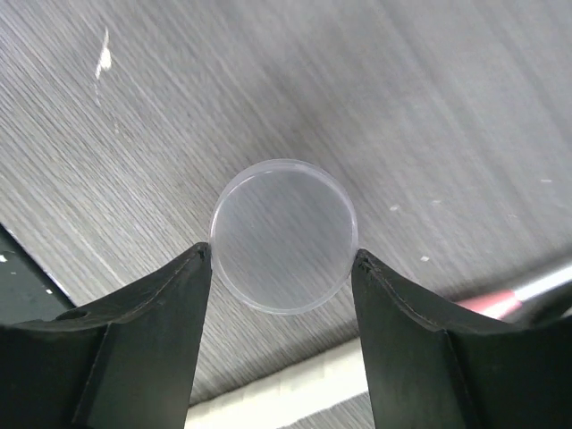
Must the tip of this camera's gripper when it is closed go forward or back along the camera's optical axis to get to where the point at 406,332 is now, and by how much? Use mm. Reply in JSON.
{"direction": "back", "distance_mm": 87}

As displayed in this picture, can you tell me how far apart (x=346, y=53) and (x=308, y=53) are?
19 mm

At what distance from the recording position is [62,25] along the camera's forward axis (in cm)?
16.9

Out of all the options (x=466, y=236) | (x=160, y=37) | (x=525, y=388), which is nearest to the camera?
(x=525, y=388)

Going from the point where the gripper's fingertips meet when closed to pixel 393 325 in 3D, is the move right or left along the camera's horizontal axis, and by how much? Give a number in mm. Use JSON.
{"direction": "right", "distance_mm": 24}

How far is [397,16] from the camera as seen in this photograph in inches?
6.80

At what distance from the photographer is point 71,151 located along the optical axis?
0.589 feet

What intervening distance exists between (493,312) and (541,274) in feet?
0.132

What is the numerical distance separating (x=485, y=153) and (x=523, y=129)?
0.023m

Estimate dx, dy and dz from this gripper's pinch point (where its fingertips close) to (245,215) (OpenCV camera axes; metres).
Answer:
(-0.015, -0.017, -0.004)

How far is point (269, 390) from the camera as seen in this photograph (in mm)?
189

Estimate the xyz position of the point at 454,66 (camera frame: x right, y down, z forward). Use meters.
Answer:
(0.086, -0.076, 0.178)

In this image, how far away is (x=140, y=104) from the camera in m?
0.177

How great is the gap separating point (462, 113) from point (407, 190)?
0.049m

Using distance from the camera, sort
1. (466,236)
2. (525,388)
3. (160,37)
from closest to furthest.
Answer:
1. (525,388)
2. (160,37)
3. (466,236)

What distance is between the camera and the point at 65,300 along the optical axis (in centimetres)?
19.3

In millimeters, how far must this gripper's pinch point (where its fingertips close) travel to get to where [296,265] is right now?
8

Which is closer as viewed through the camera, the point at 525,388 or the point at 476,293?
the point at 525,388

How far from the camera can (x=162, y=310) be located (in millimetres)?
83

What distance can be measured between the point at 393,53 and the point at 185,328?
16.3 centimetres

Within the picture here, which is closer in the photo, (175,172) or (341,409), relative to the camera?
(175,172)

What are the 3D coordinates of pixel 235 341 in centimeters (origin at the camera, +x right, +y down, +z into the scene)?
(-3.0, 7.3, 20.0)

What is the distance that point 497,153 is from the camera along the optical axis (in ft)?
0.610

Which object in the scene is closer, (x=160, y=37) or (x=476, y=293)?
(x=160, y=37)

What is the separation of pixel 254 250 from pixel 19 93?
14.5 cm

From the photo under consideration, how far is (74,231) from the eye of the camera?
187 millimetres

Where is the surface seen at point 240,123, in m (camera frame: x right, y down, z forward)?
(-0.024, -0.046, 0.180)
